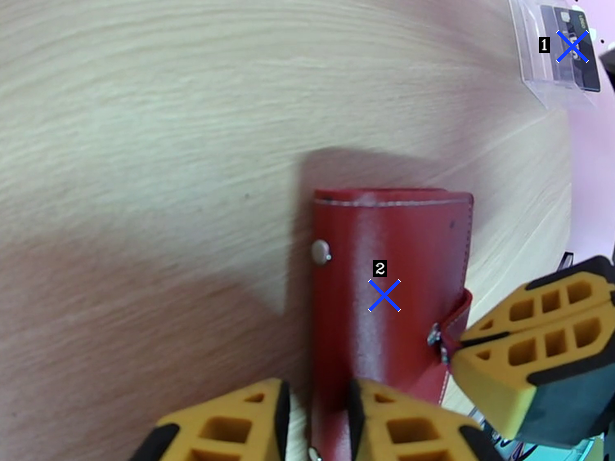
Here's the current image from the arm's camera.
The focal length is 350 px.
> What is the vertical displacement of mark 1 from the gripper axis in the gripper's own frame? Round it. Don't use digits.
Thirteen centimetres up
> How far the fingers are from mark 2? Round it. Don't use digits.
Three centimetres
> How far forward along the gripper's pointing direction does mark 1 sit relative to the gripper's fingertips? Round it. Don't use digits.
Twenty centimetres
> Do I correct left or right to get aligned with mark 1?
Right
